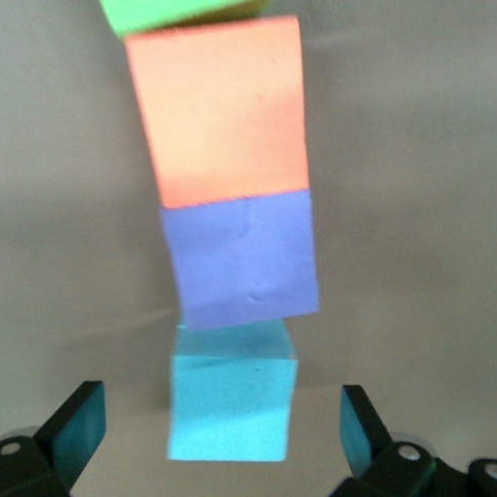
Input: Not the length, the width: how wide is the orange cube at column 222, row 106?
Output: 6cm.
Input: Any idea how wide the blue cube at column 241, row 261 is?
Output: 6cm.
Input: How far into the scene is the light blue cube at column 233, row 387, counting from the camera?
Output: 19cm.
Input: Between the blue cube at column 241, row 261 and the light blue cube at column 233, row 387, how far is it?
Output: 6cm.
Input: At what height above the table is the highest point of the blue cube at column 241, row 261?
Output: 6cm.
